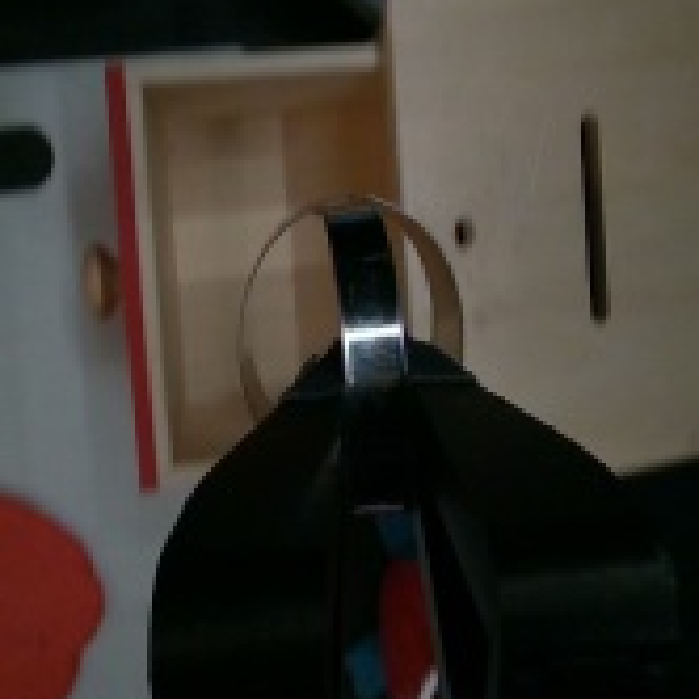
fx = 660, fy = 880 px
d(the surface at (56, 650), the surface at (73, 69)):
20.6cm
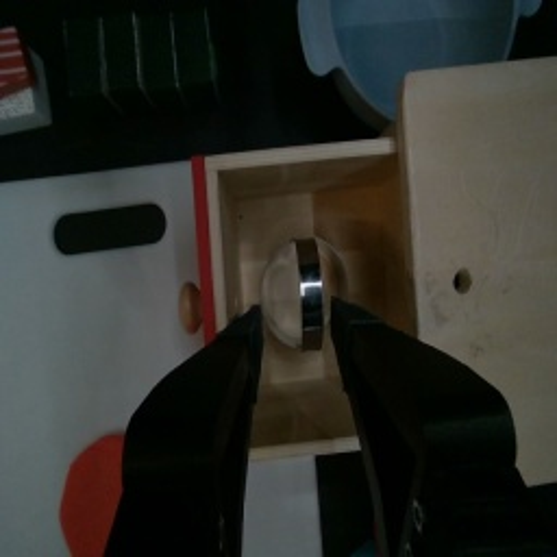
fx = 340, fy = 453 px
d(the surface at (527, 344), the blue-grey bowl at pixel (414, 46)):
18.4cm
